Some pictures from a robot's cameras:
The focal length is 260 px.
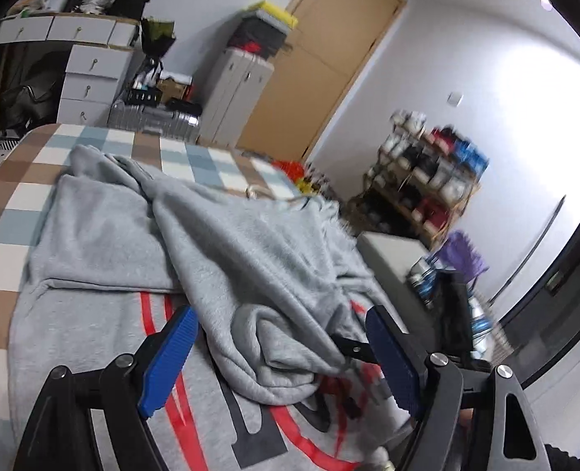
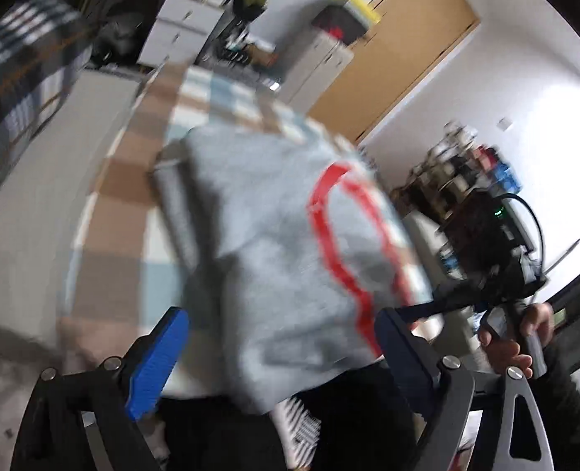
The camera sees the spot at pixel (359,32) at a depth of 1.3 metres.
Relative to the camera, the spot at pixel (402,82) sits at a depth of 1.7 metres.
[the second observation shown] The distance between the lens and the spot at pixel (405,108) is 1.7 metres.
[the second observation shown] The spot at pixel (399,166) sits 1.7 metres from the camera.
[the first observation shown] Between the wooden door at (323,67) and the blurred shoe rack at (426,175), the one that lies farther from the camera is the wooden door.
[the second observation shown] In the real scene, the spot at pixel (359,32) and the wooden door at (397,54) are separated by 0.4 metres, point to point.
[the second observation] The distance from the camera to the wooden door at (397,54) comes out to 1.4 metres.
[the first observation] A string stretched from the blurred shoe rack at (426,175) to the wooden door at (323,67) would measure 1.1 metres.
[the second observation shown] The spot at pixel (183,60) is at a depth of 0.9 metres.
